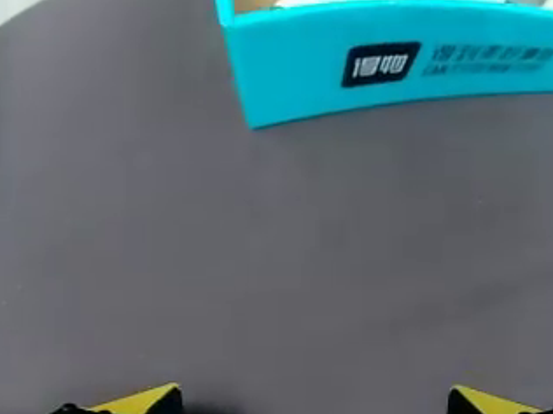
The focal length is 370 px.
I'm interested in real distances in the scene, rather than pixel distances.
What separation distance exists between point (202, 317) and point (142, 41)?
0.974 ft

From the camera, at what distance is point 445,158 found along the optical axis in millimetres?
312

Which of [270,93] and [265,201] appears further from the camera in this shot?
[265,201]

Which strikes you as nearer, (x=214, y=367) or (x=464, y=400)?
(x=464, y=400)

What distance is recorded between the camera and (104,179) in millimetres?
321

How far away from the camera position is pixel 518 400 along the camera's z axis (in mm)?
250

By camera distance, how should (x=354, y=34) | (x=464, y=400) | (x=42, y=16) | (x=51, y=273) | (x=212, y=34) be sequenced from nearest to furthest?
(x=464, y=400), (x=354, y=34), (x=51, y=273), (x=212, y=34), (x=42, y=16)

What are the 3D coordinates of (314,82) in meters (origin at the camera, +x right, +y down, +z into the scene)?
(0.027, -0.095, 0.269)

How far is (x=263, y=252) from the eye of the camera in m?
0.297

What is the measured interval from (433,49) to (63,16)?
448mm

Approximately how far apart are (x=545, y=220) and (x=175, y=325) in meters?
0.358

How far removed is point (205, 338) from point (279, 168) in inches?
6.06

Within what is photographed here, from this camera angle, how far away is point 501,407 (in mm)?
74

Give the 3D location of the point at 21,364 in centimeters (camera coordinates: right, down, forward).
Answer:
(-26.3, 14.4, 28.2)

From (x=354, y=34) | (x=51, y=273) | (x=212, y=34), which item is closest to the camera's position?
(x=354, y=34)

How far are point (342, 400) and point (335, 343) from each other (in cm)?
4.9

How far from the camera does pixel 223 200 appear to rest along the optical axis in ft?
1.016

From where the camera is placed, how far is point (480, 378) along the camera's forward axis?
0.260 metres

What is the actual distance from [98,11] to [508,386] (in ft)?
2.010

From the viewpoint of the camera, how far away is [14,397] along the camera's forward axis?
0.896 feet

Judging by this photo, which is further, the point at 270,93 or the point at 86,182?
the point at 86,182

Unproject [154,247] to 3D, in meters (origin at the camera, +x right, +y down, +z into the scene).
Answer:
(-0.104, 0.032, 0.303)

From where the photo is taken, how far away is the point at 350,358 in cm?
27.2
